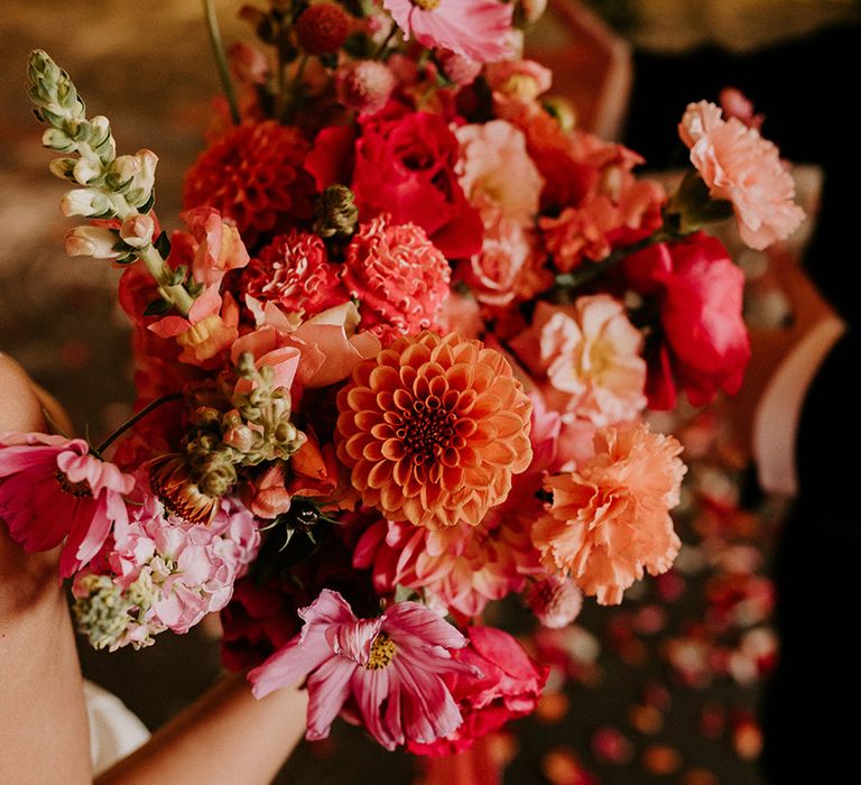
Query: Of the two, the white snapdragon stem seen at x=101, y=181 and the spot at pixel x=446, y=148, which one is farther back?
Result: The spot at pixel x=446, y=148.
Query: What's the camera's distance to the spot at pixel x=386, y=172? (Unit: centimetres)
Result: 51.6 cm.
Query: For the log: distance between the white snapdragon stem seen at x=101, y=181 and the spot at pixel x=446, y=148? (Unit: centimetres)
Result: 17.5 cm.
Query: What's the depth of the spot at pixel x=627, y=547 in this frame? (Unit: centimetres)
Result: 48.9 cm.
